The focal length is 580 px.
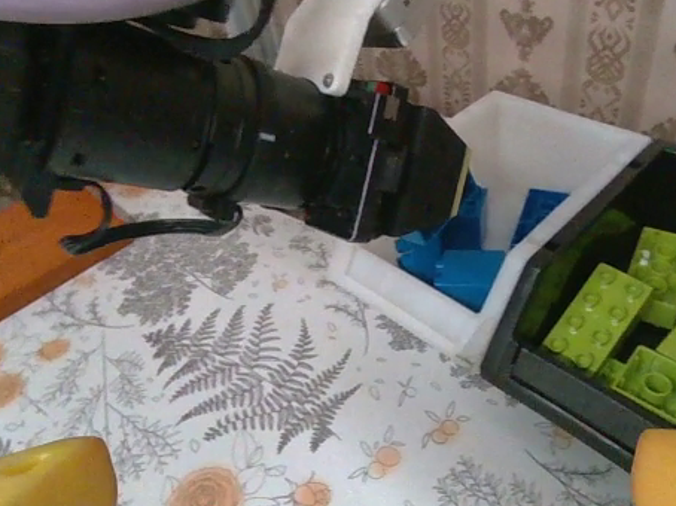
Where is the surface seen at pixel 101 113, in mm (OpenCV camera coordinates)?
(-69, -41, 172)

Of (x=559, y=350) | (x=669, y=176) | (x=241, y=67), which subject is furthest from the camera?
(x=669, y=176)

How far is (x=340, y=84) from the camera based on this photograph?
0.770 feet

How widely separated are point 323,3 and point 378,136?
0.229 ft

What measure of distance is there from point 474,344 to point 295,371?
116mm

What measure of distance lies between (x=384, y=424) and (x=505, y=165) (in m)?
0.223

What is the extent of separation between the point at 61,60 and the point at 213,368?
248 millimetres

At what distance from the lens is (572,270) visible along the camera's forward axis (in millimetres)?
317

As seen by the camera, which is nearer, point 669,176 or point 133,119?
point 133,119

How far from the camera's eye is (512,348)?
11.48 inches

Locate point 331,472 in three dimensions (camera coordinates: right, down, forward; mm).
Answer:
(-3, 116, 309)

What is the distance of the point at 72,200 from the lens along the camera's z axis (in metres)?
0.518

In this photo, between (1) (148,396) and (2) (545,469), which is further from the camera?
(1) (148,396)

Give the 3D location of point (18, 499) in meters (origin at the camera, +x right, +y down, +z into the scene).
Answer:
(-0.039, 0.030, 0.073)

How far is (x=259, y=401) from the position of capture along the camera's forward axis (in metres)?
0.351

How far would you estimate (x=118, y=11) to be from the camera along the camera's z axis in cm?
12.3

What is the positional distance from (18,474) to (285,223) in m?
0.398

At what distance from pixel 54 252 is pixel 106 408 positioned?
163 millimetres

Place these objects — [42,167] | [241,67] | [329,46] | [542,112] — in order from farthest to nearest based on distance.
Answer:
[542,112]
[329,46]
[241,67]
[42,167]

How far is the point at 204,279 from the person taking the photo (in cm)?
43.9

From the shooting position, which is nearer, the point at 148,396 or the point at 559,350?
the point at 559,350

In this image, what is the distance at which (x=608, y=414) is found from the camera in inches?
10.39

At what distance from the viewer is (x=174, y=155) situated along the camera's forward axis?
0.637ft
